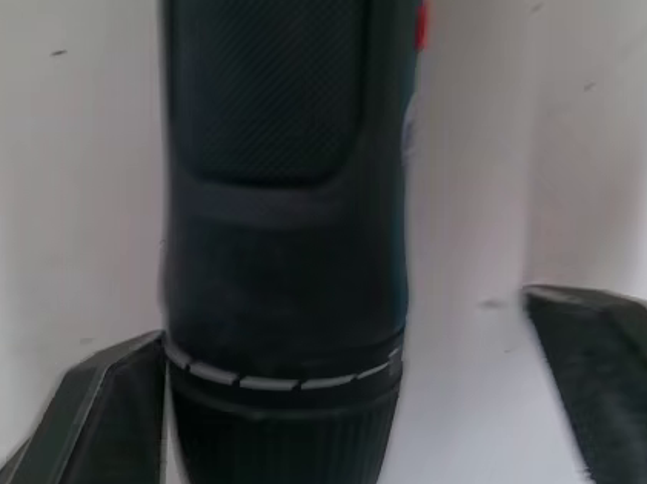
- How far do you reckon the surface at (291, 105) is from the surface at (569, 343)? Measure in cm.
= 5.6
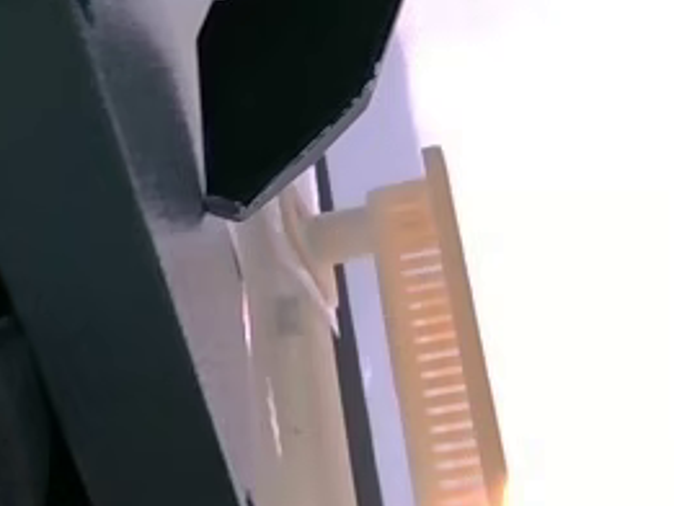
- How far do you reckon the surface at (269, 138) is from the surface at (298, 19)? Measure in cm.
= 2.2
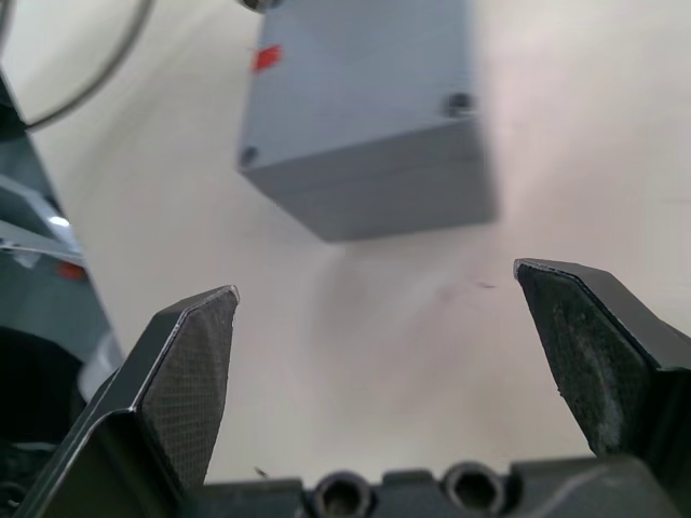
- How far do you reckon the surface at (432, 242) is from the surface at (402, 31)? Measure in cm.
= 6.9
